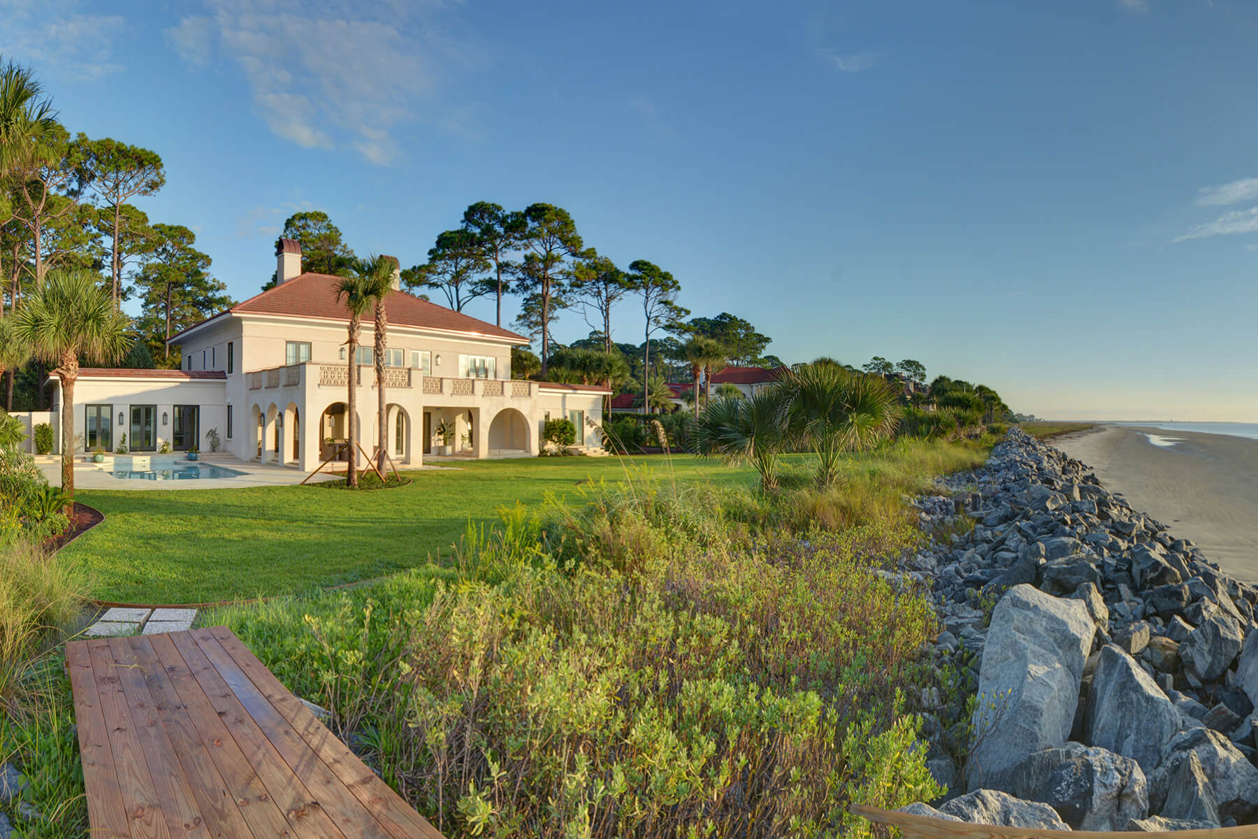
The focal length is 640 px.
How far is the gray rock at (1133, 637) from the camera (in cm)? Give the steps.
Edges: (1113, 637), (1150, 637)
Physical span ≈ 28.8 cm
Apparent span = 1150 − 1113 = 37 px
Depth = focal length × physical span ÷ apparent span = 640 × 28.8 ÷ 37 = 498.2 cm
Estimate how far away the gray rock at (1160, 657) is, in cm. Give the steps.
Edges: (1162, 636), (1162, 672)
Physical span ≈ 26.8 cm
Apparent span = 672 − 636 = 36 px
Depth = focal length × physical span ÷ apparent span = 640 × 26.8 ÷ 36 = 476.4 cm
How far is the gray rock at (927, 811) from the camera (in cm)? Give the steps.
Edges: (898, 810), (963, 820)
Physical span ≈ 24.0 cm
Apparent span = √((963 − 898)² + (820 − 810)²) = 66 px
Depth = focal length × physical span ÷ apparent span = 640 × 24.0 ÷ 66 = 232.7 cm
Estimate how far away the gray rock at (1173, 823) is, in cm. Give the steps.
Edges: (1126, 824), (1218, 824)
Physical span ≈ 38.3 cm
Apparent span = 1218 − 1126 = 92 px
Depth = focal length × physical span ÷ apparent span = 640 × 38.3 ÷ 92 = 266.4 cm
